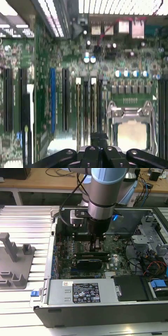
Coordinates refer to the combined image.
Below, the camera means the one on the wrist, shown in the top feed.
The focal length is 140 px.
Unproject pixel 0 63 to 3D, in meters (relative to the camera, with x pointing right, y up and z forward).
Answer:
(-0.116, 0.029, 0.198)

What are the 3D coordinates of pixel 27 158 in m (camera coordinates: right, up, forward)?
(-0.054, -0.072, 0.133)

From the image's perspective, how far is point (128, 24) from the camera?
18.1cm

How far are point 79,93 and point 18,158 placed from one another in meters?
0.129

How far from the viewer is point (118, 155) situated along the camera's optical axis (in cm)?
9.8

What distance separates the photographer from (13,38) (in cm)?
20.2

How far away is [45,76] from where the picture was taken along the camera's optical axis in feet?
0.536

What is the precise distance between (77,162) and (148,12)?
7.10 inches

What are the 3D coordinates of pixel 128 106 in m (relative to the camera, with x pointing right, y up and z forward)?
(0.067, -0.033, 0.205)

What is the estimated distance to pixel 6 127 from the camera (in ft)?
0.639

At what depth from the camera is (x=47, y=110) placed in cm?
17.0

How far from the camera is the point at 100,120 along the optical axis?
20.3 centimetres

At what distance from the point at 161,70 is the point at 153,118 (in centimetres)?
7.4

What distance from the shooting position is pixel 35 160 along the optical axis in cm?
13.6

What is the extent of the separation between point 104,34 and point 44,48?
0.288 feet

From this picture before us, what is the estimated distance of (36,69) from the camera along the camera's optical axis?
0.136 m

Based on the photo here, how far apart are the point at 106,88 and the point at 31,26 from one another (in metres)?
0.126

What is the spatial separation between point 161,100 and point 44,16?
0.193m

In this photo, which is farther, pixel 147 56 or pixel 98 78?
pixel 147 56
